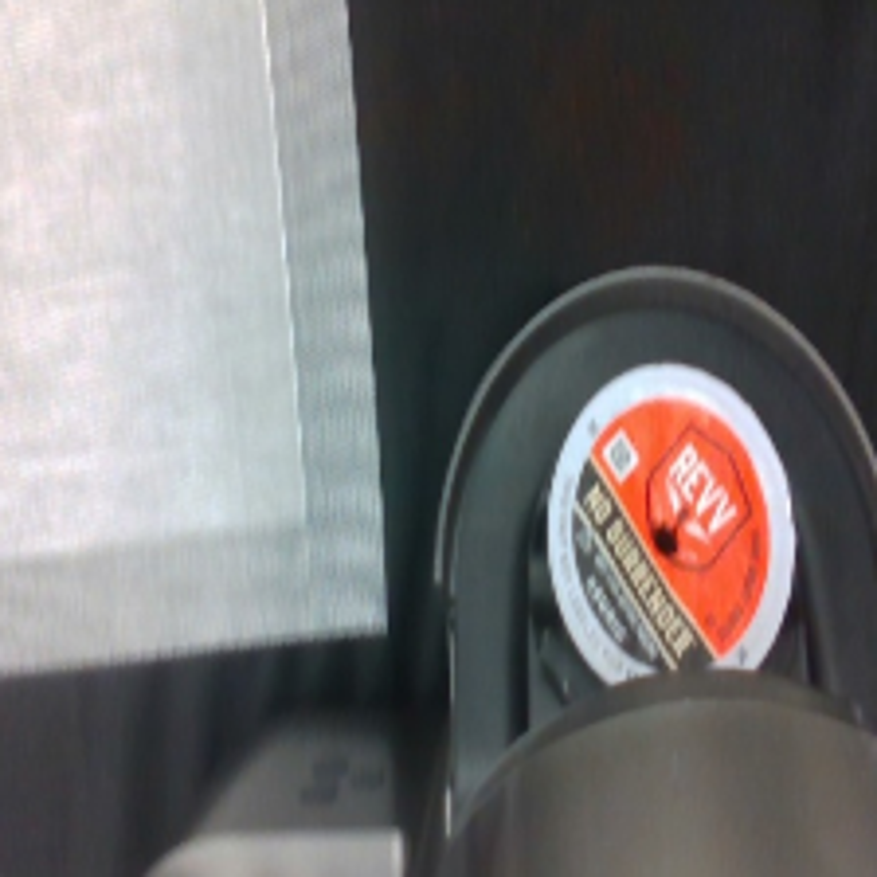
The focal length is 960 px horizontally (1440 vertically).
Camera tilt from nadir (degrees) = 9
